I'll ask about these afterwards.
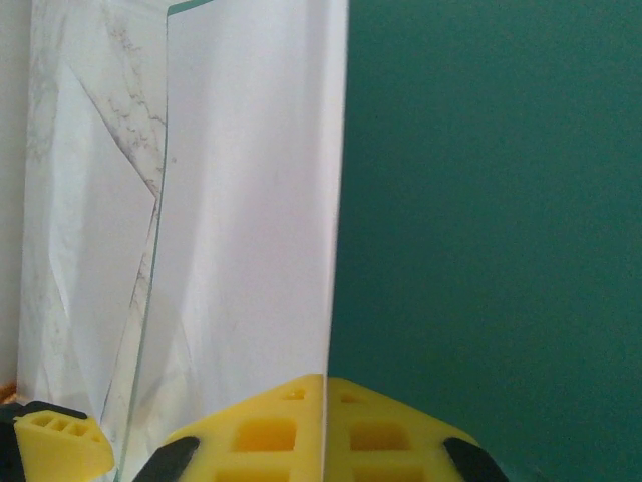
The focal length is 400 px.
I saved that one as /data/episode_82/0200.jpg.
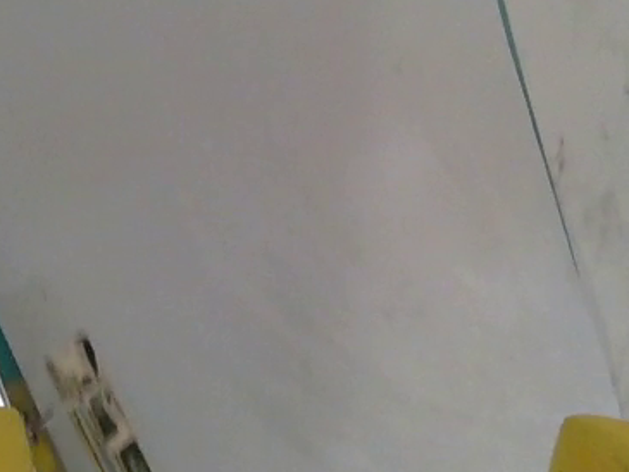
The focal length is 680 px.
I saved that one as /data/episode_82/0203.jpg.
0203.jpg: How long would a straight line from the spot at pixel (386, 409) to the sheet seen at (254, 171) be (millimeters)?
85 millimetres.

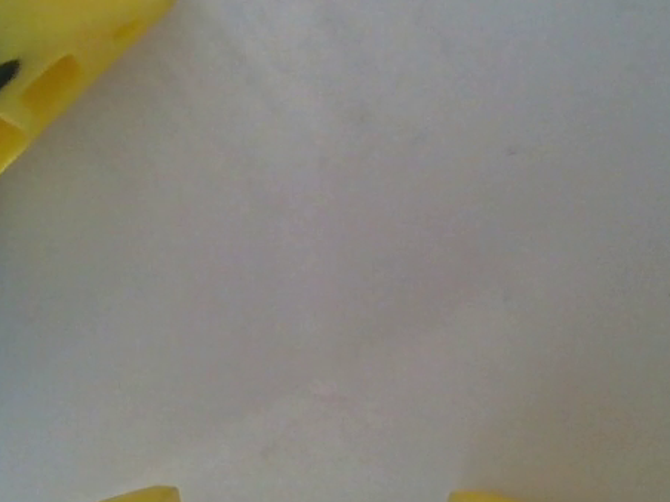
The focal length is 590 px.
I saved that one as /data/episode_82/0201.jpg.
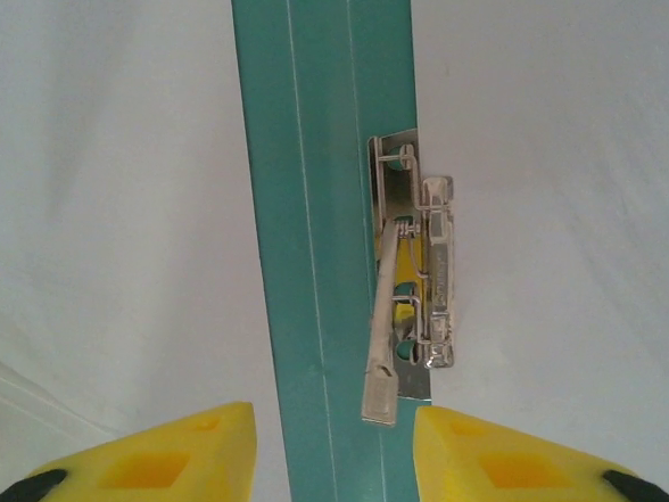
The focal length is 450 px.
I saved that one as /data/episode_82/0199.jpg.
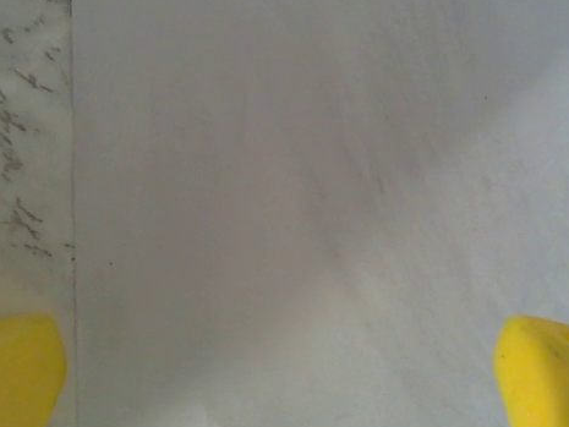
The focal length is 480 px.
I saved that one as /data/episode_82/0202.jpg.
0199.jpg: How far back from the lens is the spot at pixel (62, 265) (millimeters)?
172 millimetres.

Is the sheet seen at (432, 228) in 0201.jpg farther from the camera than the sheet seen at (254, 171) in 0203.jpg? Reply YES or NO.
NO.

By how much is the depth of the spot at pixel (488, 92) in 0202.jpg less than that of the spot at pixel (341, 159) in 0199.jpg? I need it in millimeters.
30 millimetres.

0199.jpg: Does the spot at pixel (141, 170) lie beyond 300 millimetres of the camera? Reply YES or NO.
NO.

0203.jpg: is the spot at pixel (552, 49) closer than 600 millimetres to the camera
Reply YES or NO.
YES.

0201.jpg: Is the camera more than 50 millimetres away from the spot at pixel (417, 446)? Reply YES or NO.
YES.

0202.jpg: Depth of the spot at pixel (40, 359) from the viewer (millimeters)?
88 millimetres.

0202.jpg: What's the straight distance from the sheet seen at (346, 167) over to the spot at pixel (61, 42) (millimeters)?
66 millimetres.

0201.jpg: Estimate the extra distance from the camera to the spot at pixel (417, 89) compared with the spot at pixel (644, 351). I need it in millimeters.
25 millimetres.

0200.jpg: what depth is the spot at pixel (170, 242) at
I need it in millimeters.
216 millimetres.

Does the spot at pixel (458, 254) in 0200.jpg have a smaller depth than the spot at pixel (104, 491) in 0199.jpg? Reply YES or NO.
NO.

